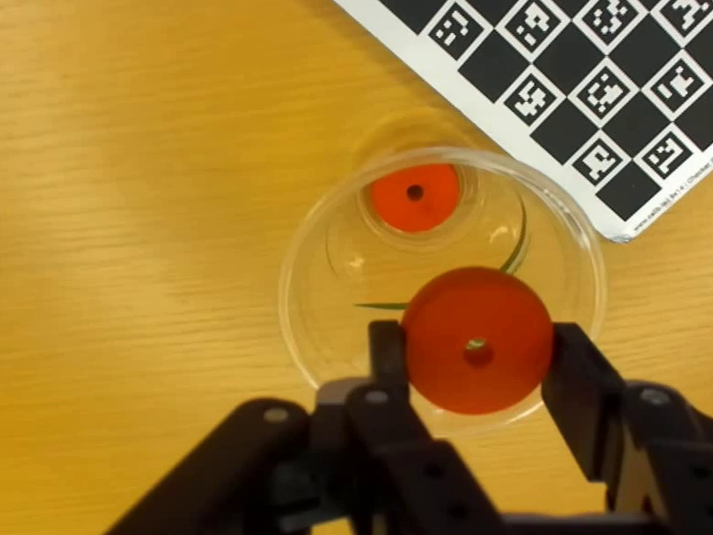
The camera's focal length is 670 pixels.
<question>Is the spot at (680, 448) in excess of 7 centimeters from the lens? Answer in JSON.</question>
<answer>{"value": true}</answer>
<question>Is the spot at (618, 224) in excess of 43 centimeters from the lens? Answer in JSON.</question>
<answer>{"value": false}</answer>
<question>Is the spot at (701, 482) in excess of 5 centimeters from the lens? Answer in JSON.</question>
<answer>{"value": true}</answer>
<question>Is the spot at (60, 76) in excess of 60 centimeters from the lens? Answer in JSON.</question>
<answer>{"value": false}</answer>
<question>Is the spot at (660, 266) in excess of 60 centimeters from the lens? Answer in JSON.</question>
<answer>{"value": false}</answer>
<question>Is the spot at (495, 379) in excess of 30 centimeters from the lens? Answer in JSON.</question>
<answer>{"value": false}</answer>
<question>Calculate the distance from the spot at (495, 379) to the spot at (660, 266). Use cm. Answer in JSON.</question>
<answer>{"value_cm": 18.1}</answer>
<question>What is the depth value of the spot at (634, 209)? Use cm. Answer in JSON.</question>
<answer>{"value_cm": 28.8}</answer>
